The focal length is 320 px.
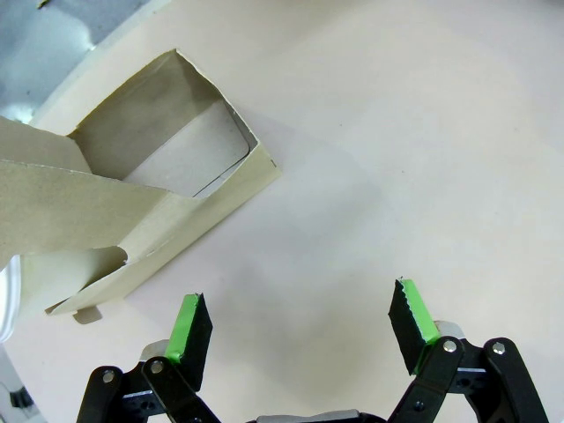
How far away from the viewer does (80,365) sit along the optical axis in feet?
0.847

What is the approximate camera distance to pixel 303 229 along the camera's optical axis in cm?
23.6

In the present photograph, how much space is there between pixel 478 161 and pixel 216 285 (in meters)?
0.231

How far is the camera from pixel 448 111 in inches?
8.88

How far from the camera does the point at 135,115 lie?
0.651 feet

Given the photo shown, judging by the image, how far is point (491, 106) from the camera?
0.220m

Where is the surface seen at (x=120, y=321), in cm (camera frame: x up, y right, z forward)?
(-9.5, -14.6, 25.3)

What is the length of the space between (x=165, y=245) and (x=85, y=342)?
0.552 feet

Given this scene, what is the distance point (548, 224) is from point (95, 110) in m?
0.356

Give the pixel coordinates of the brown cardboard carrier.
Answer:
[132, 185]

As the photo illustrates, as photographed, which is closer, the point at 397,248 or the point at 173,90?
the point at 173,90

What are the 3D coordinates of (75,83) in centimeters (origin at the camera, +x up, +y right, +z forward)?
(14.3, -22.2, 27.3)

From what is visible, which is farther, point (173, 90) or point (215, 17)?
point (215, 17)

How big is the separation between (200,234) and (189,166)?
57 millimetres

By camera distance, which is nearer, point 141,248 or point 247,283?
point 141,248

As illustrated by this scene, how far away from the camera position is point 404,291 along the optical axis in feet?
0.404

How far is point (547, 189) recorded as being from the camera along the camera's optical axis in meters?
0.210

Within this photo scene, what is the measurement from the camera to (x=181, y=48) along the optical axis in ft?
0.850
